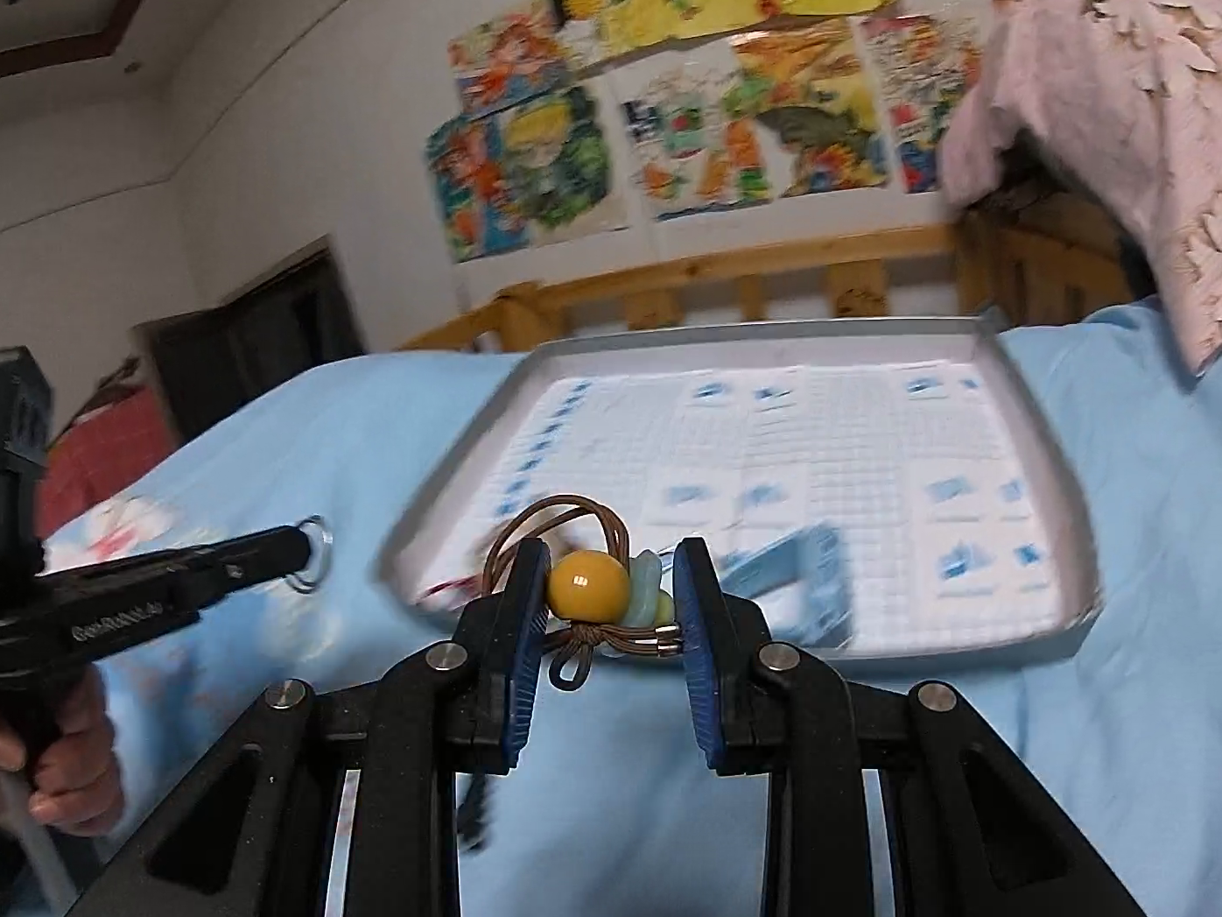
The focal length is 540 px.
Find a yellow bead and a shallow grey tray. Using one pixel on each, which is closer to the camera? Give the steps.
Yellow bead: at (588, 587), depth: about 10.7 cm
Shallow grey tray: at (870, 338), depth: about 33.7 cm
Depths: 10.7 < 33.7
Closer to the camera: yellow bead
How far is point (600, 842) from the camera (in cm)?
13.8
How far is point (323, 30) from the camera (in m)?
1.167
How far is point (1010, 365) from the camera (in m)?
0.254
